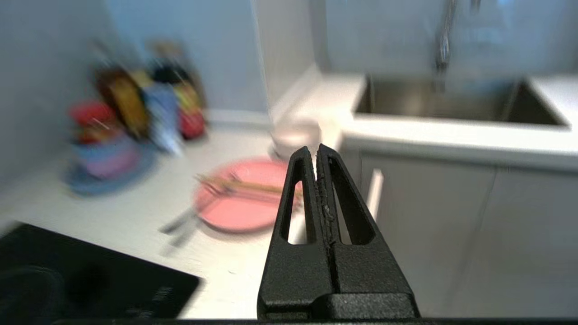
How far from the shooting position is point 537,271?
2.647 ft

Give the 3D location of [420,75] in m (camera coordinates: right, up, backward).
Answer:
(0.526, 0.362, -1.150)

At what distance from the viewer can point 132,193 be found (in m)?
0.654

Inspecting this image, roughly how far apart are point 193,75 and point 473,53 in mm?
1047

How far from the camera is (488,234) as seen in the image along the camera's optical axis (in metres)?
0.793

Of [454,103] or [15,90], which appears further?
[454,103]

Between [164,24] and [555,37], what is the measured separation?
1284 mm

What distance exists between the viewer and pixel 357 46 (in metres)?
1.259

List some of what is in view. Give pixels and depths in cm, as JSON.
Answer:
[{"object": "plate", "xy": [234, 203], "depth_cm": 57.4}]

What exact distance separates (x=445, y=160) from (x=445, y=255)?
1.141 ft

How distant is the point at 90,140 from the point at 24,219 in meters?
0.207

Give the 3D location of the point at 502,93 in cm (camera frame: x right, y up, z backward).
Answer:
(73.8, 25.1, -98.8)

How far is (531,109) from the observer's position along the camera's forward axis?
0.855 metres

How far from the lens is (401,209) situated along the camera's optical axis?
33.34 inches

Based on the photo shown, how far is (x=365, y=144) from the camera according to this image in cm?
75.8

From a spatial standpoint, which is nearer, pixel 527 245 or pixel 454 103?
pixel 527 245

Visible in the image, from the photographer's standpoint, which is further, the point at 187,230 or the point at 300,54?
the point at 300,54

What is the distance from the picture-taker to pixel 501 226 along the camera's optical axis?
76.6 cm
